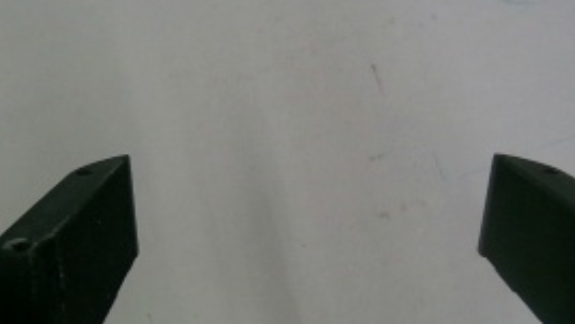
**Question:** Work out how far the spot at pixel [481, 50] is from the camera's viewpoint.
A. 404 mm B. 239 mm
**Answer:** B

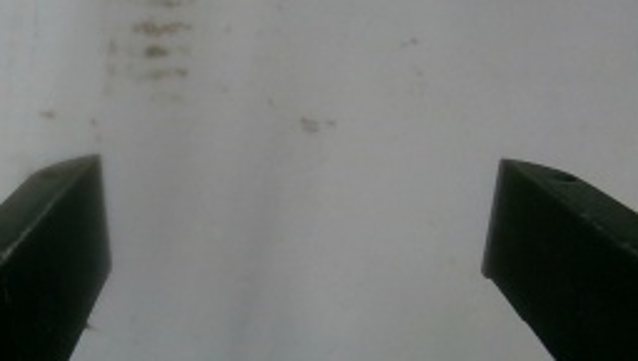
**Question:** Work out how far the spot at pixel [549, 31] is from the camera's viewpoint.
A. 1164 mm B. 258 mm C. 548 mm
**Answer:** B

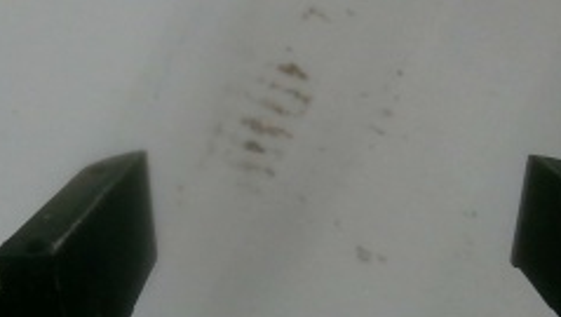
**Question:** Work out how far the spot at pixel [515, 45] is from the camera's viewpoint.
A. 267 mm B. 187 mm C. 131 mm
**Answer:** A

